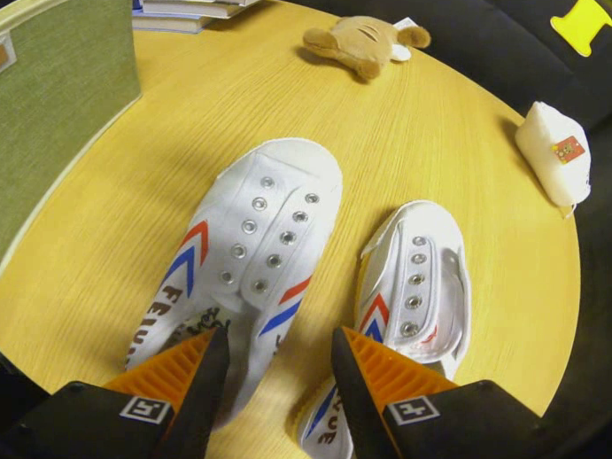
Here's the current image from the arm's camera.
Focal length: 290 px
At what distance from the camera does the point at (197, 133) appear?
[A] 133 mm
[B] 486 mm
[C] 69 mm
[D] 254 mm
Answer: D
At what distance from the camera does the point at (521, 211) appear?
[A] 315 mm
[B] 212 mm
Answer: A
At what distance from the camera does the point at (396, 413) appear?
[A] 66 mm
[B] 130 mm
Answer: A
